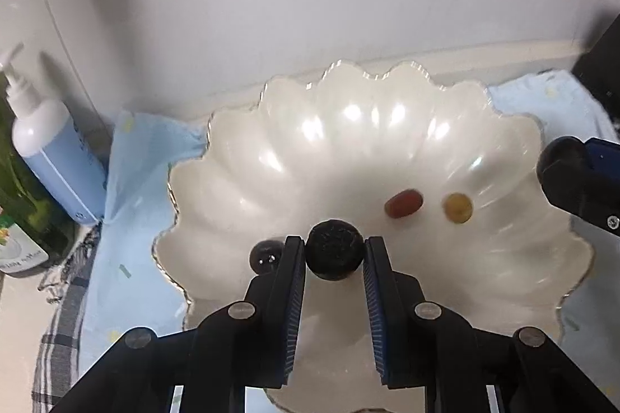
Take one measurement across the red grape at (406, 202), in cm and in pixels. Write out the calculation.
True size ≈ 3.2 cm
Endpoints: (385, 213), (422, 195)
Size in pixels = √((422 - 385)² + (213 - 195)²) = 41 px
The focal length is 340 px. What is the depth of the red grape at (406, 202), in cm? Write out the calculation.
Distance from the camera = focal length · true size / size in pixels = 340 · 3.2 / 41 = 26.5 cm
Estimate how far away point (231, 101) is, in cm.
31.6
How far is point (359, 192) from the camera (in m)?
0.285
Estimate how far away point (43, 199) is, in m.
0.228
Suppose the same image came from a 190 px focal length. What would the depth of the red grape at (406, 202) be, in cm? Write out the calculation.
Distance from the camera = focal length · true size / size in pixels = 190 · 3.2 / 41 = 14.8 cm
